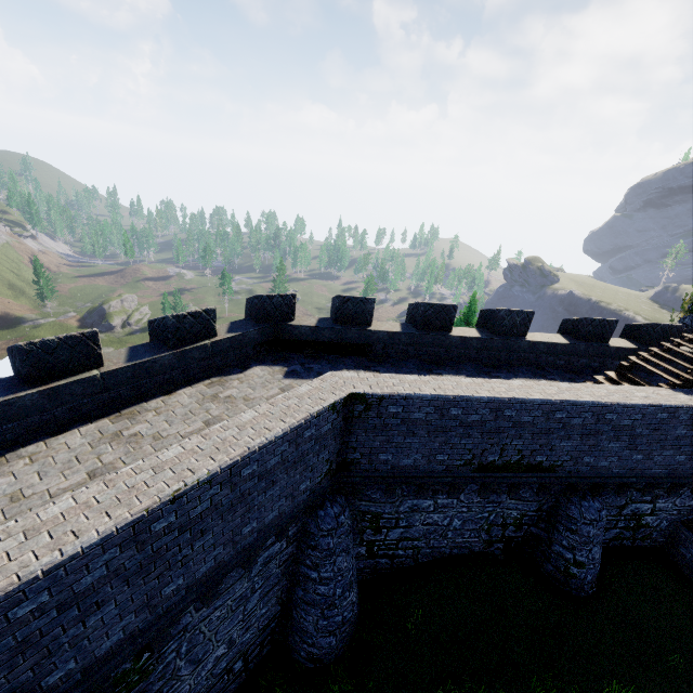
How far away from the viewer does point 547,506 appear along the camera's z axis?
37.7 feet

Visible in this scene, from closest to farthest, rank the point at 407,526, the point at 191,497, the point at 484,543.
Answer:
the point at 191,497 < the point at 407,526 < the point at 484,543

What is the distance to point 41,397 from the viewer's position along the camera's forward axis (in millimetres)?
6879

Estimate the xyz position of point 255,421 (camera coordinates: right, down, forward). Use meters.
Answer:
(-1.78, 1.46, 6.73)

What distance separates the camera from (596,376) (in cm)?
1209

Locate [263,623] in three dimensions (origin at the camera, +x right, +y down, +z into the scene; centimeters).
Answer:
(-236, 787, 985)

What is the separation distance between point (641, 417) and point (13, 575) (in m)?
13.1

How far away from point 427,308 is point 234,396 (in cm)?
703

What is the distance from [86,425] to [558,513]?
1373cm

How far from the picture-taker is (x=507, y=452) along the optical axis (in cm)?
955

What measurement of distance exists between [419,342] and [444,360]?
4.15 feet

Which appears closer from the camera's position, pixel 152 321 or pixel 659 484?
pixel 152 321

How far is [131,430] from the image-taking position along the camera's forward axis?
7586 mm

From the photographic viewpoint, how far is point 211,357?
984cm

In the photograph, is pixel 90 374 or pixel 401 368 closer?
pixel 90 374

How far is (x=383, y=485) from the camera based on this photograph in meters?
10.2

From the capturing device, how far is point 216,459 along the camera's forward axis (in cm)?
573

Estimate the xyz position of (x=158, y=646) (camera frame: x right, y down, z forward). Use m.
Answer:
(-3.46, 5.54, 6.38)

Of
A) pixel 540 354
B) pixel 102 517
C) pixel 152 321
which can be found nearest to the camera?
pixel 102 517

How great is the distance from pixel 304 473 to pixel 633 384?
1105cm

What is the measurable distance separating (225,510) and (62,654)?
251 cm

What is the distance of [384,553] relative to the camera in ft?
38.0

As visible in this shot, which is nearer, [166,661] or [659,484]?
[166,661]
